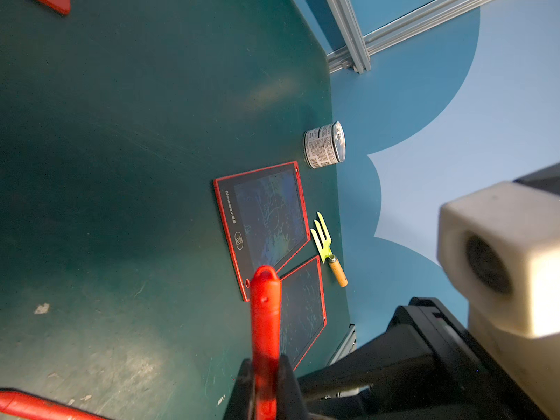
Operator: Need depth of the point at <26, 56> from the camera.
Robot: 0.132 meters
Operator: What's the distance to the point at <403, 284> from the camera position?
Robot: 0.624 meters
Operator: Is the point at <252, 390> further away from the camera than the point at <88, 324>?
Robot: no
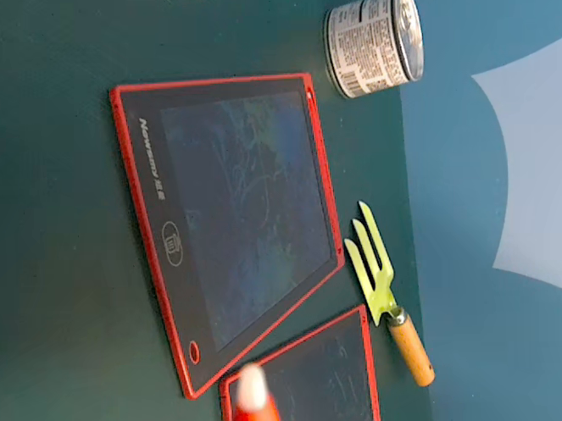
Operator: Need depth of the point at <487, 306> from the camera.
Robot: 0.652 meters
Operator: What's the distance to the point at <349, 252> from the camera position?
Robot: 0.471 meters
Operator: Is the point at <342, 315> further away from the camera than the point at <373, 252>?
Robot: no
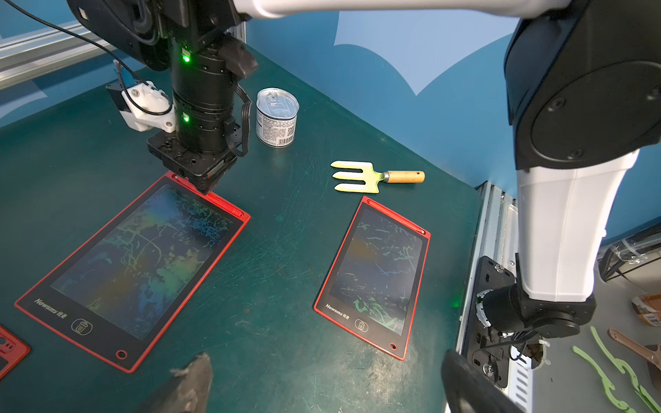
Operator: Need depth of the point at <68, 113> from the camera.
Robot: 0.356 meters
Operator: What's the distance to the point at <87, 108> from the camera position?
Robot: 0.369 meters
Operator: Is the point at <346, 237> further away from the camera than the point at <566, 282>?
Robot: yes
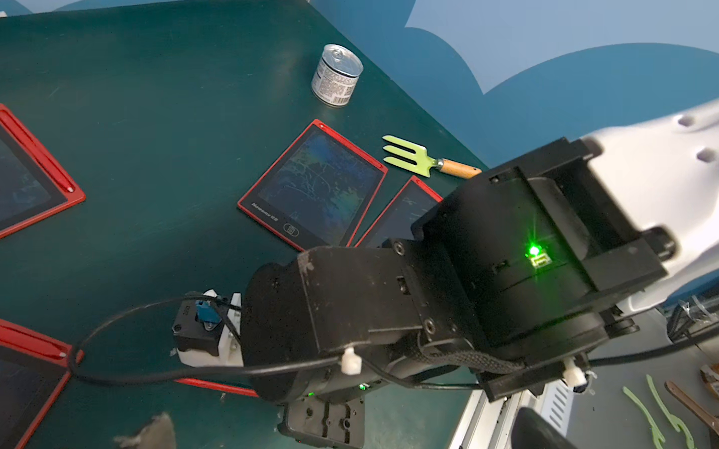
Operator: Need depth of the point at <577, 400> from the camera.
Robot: 0.473 meters
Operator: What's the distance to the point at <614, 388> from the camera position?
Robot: 0.515 meters
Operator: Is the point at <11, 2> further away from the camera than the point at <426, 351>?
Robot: yes
